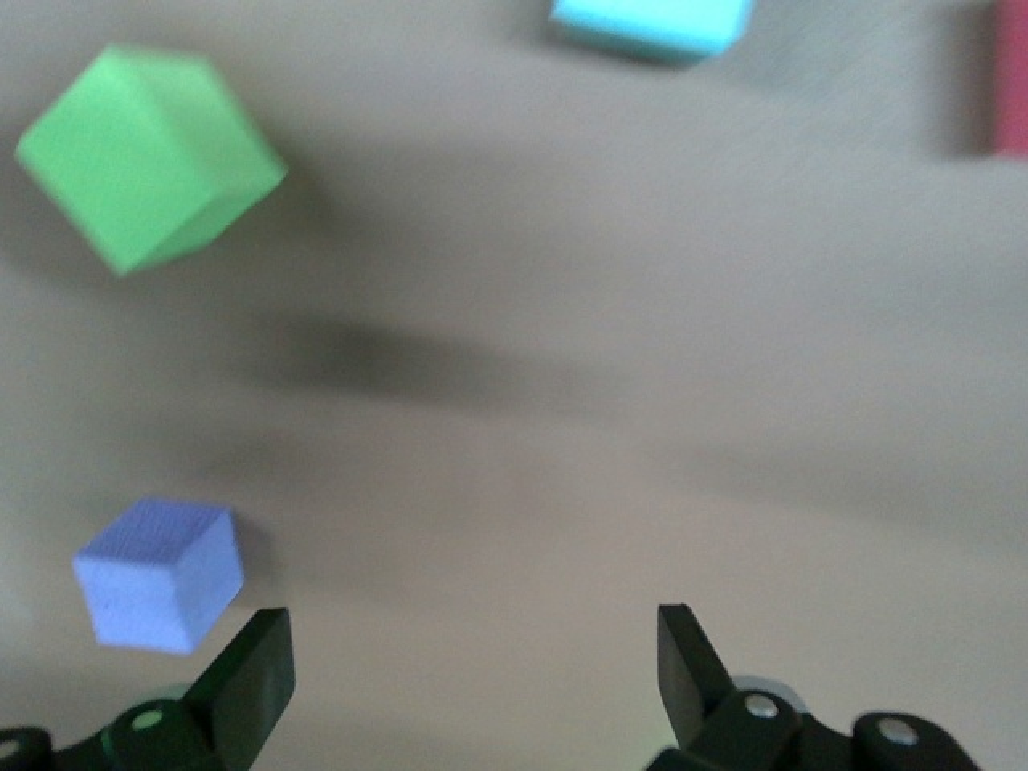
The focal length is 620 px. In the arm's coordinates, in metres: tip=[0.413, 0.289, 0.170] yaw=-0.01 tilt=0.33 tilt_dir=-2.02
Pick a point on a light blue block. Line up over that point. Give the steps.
Light blue block: pixel (158, 577)
Going straight down, the gripper lands at: (541, 368)
Offset right in the picture ≈ -0.194 m
Offset up in the picture ≈ -0.099 m
Picture right, in the arm's axes = (cos(yaw), sin(yaw)) = (cos(-0.01), sin(-0.01)) = (1.000, -0.010)
Picture up, in the arm's axes = (-sin(yaw), cos(yaw)) = (0.010, 1.000)
Move = offset right × picture right + offset up × picture up = -0.194 × (1.000, -0.010) + (-0.099) × (0.010, 1.000) = (-0.195, -0.097) m
Goal = tip + move = (0.413, 0.289) + (-0.195, -0.097) = (0.218, 0.192) m
Distance to move = √((-0.195)² + (-0.097)²) = 0.218 m
Lined up to begin with (within 0.02 m)? 0.218 ≥ 0.02, so no
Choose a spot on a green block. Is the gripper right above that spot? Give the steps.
Green block: pixel (148, 151)
Going straight down, the gripper lands at: (541, 368)
Offset right in the picture ≈ -0.146 m
Offset up in the picture ≈ 0.110 m
Picture right, in the arm's axes = (cos(yaw), sin(yaw)) = (cos(-0.01), sin(-0.01)) = (1.000, -0.010)
Picture up, in the arm's axes = (-sin(yaw), cos(yaw)) = (0.010, 1.000)
Move = offset right × picture right + offset up × picture up = -0.146 × (1.000, -0.010) + 0.110 × (0.010, 1.000) = (-0.145, 0.111) m
Goal = tip + move = (0.413, 0.289) + (-0.145, 0.111) = (0.268, 0.400) m
Distance to move = √((-0.145)² + 0.111²) = 0.183 m
Lined up (within 0.02 m)? 0.183 ≥ 0.02, so no
